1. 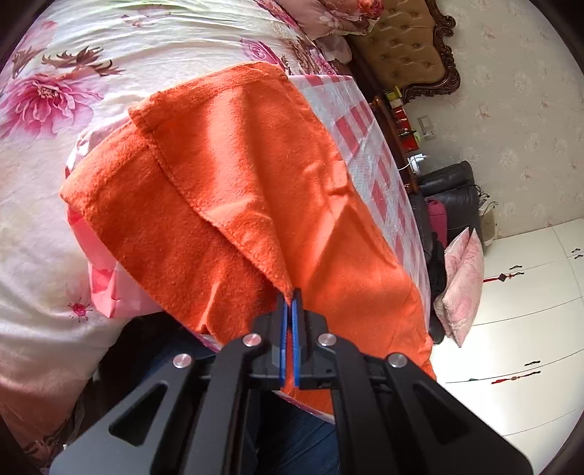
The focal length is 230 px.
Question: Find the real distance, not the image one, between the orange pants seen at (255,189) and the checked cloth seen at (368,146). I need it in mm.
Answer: 323

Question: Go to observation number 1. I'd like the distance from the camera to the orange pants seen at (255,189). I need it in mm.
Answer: 110

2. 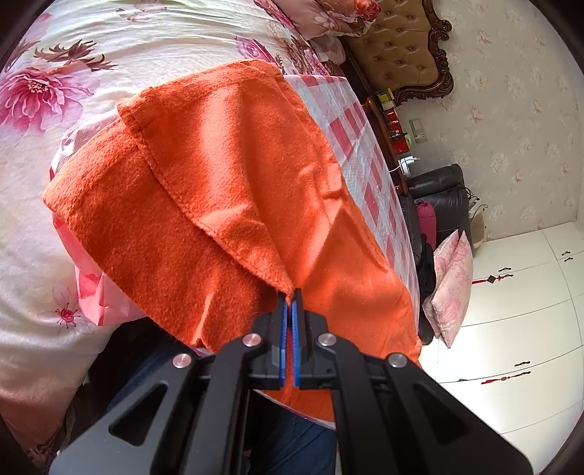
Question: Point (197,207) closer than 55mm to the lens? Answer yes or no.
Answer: No.

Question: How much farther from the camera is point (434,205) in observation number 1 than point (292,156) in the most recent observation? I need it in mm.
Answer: 905

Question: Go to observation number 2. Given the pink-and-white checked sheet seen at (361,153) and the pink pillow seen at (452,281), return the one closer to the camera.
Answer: pink-and-white checked sheet

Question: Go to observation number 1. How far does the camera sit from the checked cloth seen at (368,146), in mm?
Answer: 357

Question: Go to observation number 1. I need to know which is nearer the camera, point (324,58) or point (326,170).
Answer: point (326,170)

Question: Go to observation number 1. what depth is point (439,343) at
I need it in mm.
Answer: 1134

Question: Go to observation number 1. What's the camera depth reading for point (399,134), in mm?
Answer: 1084

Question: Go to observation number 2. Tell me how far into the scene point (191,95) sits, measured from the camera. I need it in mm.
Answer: 100

